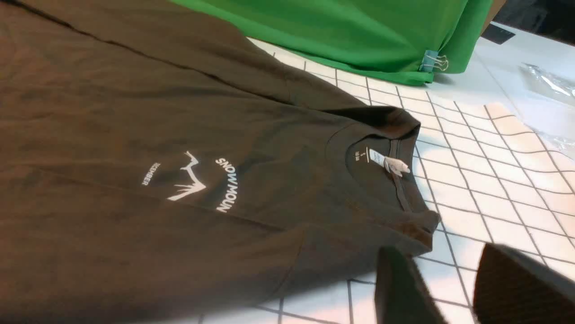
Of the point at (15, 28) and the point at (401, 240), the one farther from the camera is the point at (15, 28).
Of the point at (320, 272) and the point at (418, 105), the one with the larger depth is the point at (418, 105).
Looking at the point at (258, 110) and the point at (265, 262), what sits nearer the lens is the point at (265, 262).
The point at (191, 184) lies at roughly 337 millimeters from the camera.
